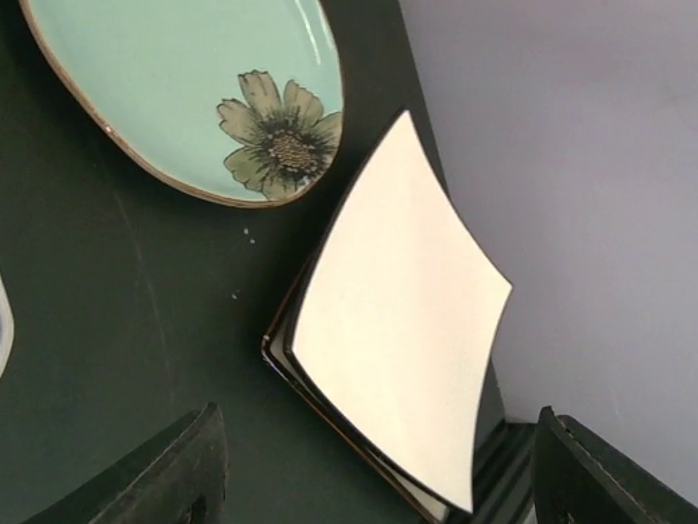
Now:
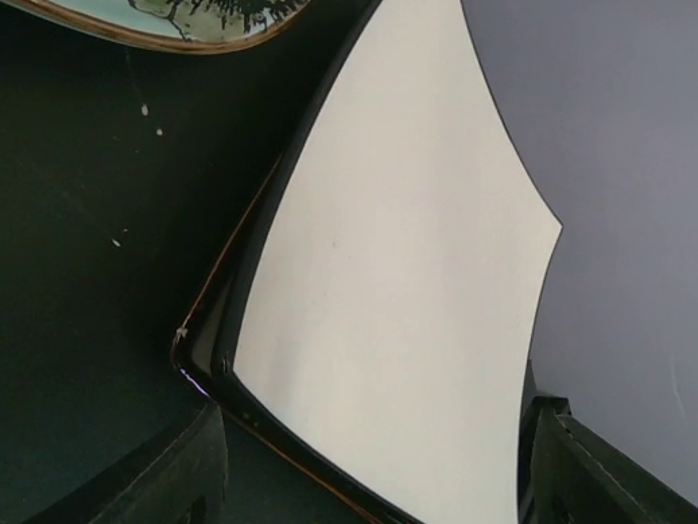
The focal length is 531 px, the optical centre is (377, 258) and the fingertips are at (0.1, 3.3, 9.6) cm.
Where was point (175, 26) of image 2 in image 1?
[264, 194]
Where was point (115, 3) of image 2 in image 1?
[238, 188]
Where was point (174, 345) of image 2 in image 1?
[262, 344]
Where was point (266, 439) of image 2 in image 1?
[307, 399]
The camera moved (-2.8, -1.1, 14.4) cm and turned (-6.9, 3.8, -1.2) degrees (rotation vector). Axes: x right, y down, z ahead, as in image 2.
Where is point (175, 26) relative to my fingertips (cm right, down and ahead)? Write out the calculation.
In image 1: (264, 194)
Lens distortion: small
With the camera's turn undone = (264, 194) rotated by (6.9, -3.8, 1.2) degrees = (226, 123)
Shift in y = 123 - 26 = 97 px
Pixels from centre = 123 - 258 = -135 px
Depth = (focal length × move down - pixels from centre × move ahead) / shift = (531 × (-1.1) - (-135) × 14.4) / 97 = (-584.1 - (-1944)) / 97 = 1359.9 / 97 = 14.0 cm
Right of the camera = (x - centre x) × depth / focal length = (175 - 377) × 14.0 / 531 = -5.3 cm
Down from the camera = (y - centre y) × depth / focal length = (26 - 258) × 14.0 / 531 = -6.1 cm
From the fingertips = (right, down, depth) - fingertips = (-5.3, -6.1, 14.0) - (0.1, 3.3, 9.6) = (-5.4, -9.4, 4.4) cm
Between the fingers? no
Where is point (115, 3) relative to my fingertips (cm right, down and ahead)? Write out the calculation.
In image 1: (238, 188)
Lens distortion: small
With the camera's turn undone = (238, 188) rotated by (6.9, -3.8, 1.2) degrees = (198, 116)
Shift in y = 116 - 3 = 113 px
Pixels from centre = 116 - 258 = -142 px
Depth = (focal length × move down - pixels from centre × move ahead) / shift = (531 × (-1.1) - (-142) × 14.4) / 113 = (-584.1 - (-2044.8)) / 113 = 1460.7 / 113 = 12.9 cm
Right of the camera ≈ -6.5 cm
Down from the camera ≈ -6.3 cm
From the fingertips = (right, down, depth) - fingertips = (-6.5, -6.3, 12.9) - (0.1, 3.3, 9.6) = (-6.6, -9.6, 3.3) cm
Between the fingers? no
